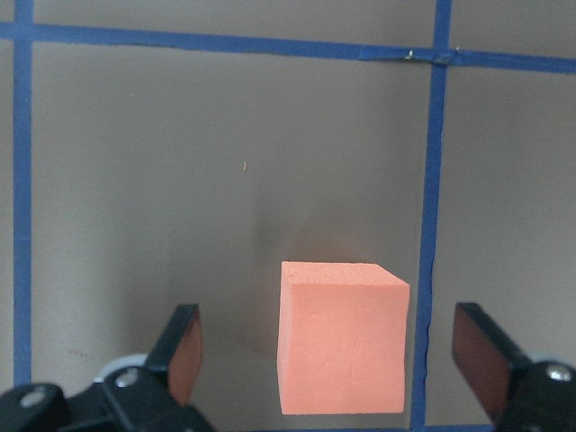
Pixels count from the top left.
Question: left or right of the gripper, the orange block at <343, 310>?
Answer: Right

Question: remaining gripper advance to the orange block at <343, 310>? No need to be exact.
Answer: Roughly 0.04 meters

